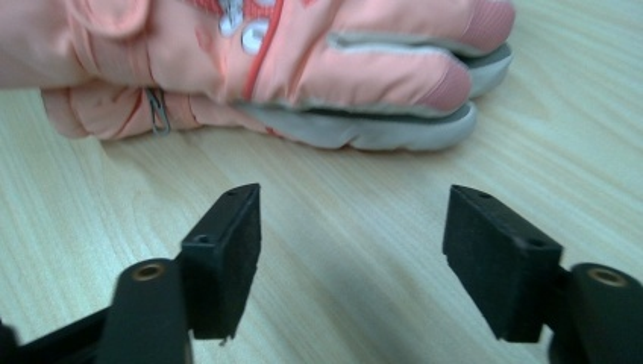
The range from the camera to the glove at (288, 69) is 12.4 cm.
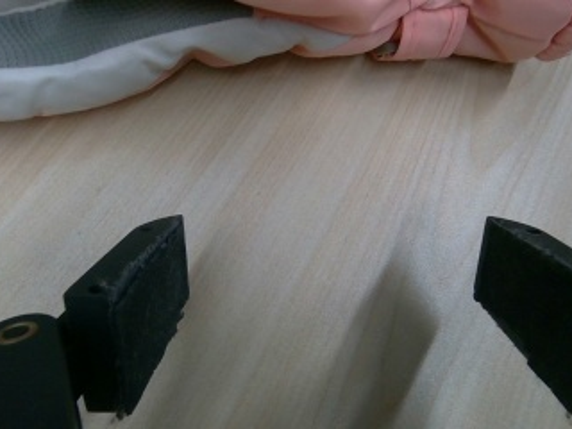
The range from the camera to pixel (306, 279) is 11.3 cm.
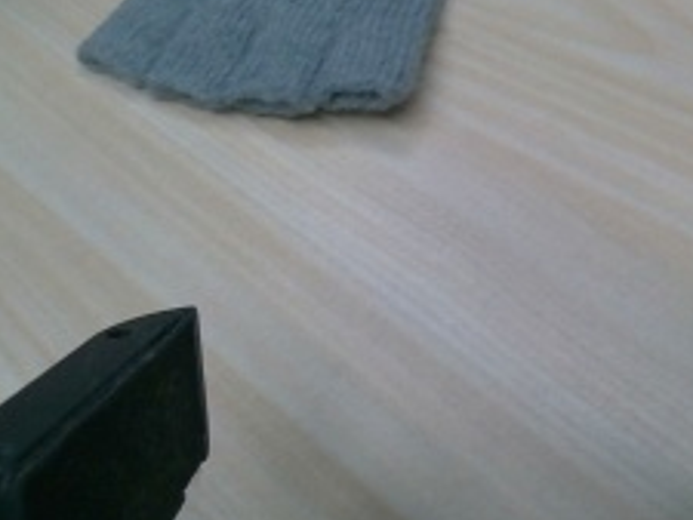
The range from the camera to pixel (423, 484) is 12.1 cm.
